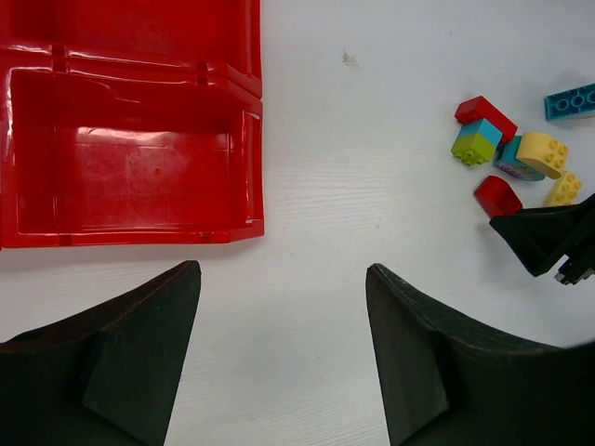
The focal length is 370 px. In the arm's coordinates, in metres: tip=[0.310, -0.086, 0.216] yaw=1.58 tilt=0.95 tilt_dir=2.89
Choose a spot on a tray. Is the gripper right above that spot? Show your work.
Tray: at (130, 167)
Spot straight below the gripper: (214, 251)
Error right in the image ≈ -0.071 m
Error up in the image ≈ 0.072 m
Image right, in the arm's axes = (cos(yaw), sin(yaw)) = (cos(1.58), sin(1.58)) = (-0.009, 1.000)
Image up, in the arm's axes = (-sin(yaw), cos(yaw)) = (-1.000, -0.009)
Move = error right × image right + error up × image up = -0.071 × (-0.009, 1.000) + 0.072 × (-1.000, -0.009) = (-0.071, -0.072) m
Target = tip + move = (0.310, -0.086) + (-0.071, -0.072) = (0.239, -0.158) m
Distance to move = √((-0.071)² + (-0.072)²) = 0.101 m
Lined up (within 0.02 m)? 0.101 ≥ 0.02, so no
